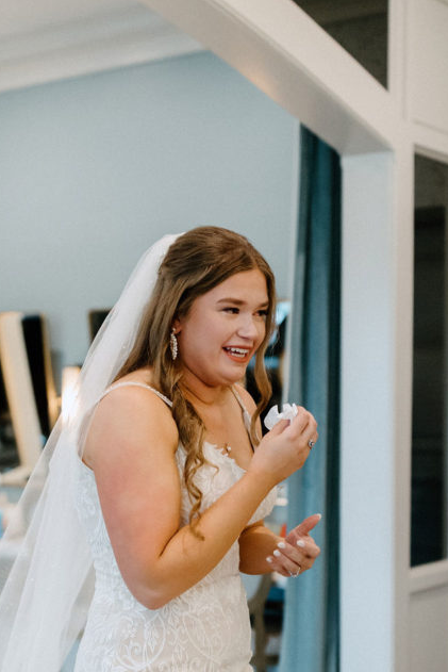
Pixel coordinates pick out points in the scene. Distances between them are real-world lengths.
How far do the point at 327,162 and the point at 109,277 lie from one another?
1.91 m

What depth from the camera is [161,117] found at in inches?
212

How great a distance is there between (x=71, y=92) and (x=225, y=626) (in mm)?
4346

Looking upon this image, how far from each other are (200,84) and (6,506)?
231 cm

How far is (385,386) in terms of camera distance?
3715 mm

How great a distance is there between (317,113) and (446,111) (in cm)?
84

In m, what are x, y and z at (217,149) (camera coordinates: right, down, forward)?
(-0.03, -0.88, 5.18)

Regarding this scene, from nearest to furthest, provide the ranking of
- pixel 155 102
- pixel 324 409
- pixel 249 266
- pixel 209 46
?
pixel 249 266 < pixel 209 46 < pixel 324 409 < pixel 155 102

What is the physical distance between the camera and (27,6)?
17.5 ft

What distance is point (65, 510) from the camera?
2065 mm

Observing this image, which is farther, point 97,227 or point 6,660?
point 97,227

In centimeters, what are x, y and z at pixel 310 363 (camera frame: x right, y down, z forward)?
(31, 10, 387)

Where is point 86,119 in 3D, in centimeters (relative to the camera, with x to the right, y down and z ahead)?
(-71, -112, 567)

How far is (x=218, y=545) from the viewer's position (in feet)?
5.61

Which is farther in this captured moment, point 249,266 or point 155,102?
point 155,102

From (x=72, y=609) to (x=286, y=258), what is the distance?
305 centimetres

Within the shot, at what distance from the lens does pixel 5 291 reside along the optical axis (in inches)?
236

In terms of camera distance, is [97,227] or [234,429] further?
[97,227]

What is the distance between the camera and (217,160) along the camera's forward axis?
17.0 ft

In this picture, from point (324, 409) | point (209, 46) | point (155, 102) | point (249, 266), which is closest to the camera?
point (249, 266)

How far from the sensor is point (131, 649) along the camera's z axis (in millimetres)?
1795

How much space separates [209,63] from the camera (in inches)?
206

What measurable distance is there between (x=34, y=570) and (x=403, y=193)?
7.22ft
